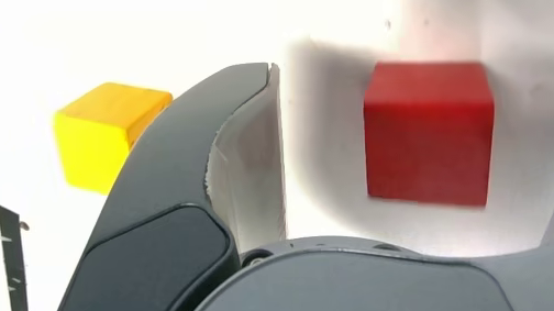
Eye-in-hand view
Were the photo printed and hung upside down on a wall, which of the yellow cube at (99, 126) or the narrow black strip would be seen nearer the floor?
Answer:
the yellow cube
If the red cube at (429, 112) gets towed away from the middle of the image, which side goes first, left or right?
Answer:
right
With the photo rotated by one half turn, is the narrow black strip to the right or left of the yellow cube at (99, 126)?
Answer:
right
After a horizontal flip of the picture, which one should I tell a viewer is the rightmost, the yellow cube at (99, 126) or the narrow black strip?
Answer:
the narrow black strip
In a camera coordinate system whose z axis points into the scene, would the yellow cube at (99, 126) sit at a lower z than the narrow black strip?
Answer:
yes
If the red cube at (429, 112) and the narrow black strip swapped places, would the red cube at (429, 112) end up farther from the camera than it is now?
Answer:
yes
